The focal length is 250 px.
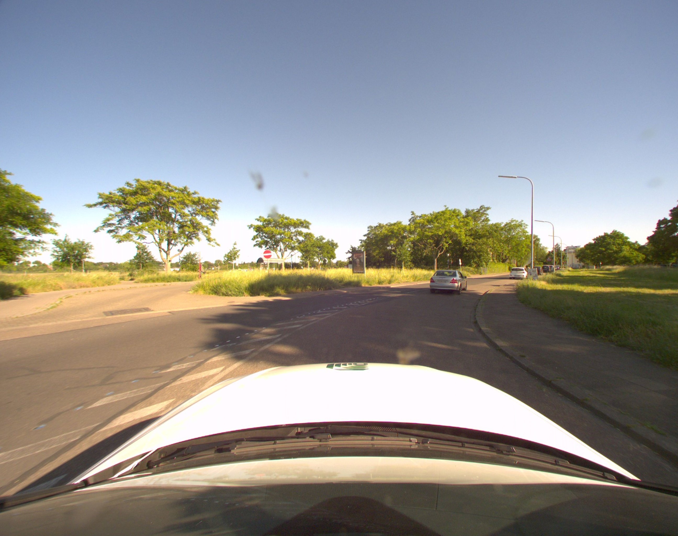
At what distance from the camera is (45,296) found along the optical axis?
14.4m

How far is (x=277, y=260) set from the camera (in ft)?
137

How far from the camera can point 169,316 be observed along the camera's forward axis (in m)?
8.30

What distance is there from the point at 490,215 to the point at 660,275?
1158 inches

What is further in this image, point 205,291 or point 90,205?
point 90,205

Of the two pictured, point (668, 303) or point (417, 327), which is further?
point (668, 303)

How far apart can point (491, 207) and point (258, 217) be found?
44911mm

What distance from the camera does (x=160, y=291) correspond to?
18754 millimetres

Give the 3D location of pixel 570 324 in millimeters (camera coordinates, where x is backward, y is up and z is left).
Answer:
(-6378, -1436, -5697)

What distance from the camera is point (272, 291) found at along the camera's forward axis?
15207 millimetres

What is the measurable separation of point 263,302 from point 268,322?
4945 millimetres

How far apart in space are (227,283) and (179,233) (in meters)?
21.4

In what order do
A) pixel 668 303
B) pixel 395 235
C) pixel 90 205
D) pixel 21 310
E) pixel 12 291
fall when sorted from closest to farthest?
pixel 668 303 < pixel 21 310 < pixel 12 291 < pixel 90 205 < pixel 395 235

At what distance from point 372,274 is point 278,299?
41.3 ft

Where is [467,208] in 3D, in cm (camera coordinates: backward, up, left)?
(-4621, 1048, -2261)

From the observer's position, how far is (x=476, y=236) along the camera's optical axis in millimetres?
47917

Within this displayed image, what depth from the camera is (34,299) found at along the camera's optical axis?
42.4ft

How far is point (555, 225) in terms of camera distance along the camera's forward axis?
3945 centimetres

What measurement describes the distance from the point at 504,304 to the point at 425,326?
565cm

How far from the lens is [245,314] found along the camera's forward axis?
8.58m

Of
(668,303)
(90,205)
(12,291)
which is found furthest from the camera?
(90,205)

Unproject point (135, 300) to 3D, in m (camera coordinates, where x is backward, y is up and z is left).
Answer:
(-13.39, -1.75, 11.01)

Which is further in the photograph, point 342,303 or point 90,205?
point 90,205
